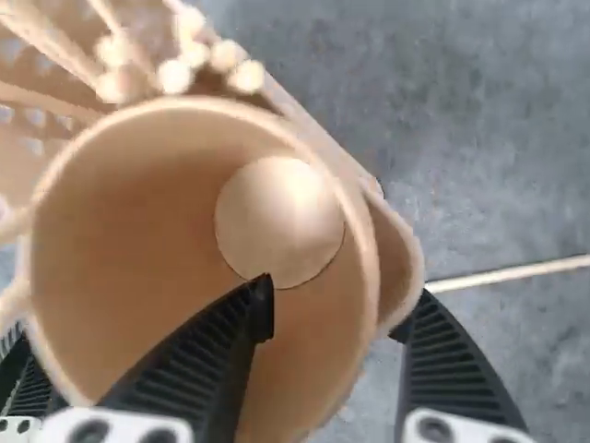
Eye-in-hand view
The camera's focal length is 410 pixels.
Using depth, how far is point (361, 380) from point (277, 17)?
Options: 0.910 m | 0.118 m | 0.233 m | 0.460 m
0.233 m
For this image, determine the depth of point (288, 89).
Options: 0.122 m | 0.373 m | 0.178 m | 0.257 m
0.257 m
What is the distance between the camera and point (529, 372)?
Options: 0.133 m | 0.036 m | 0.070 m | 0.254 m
0.254 m
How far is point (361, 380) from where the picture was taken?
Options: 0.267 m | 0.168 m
0.267 m
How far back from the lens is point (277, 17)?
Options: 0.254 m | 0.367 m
0.254 m
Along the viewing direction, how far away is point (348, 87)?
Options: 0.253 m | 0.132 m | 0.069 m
0.253 m
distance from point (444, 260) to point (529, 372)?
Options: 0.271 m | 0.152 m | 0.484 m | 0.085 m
0.085 m
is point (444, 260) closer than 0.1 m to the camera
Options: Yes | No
No
